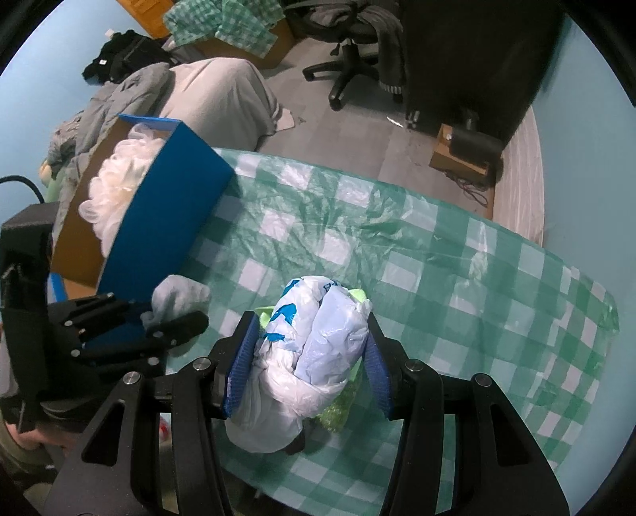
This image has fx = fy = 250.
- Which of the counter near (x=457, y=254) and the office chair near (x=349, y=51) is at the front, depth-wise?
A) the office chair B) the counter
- B
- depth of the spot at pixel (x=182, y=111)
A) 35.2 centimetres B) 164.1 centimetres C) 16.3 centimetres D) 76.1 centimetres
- D
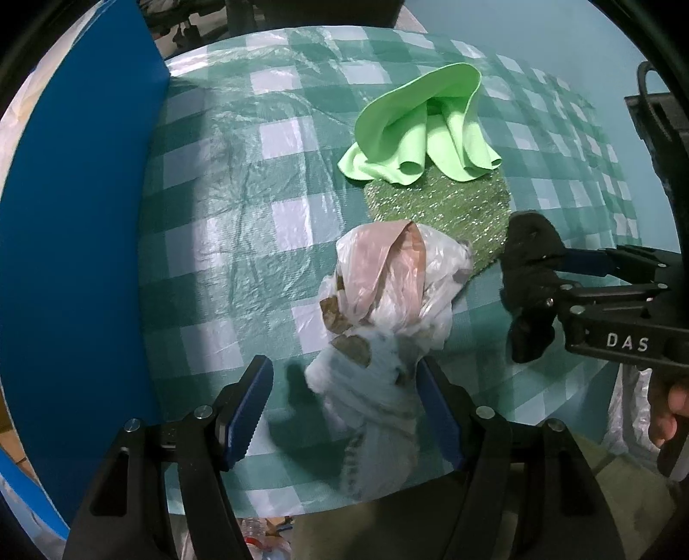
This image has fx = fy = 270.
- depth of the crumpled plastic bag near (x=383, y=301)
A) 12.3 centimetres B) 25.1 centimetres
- A
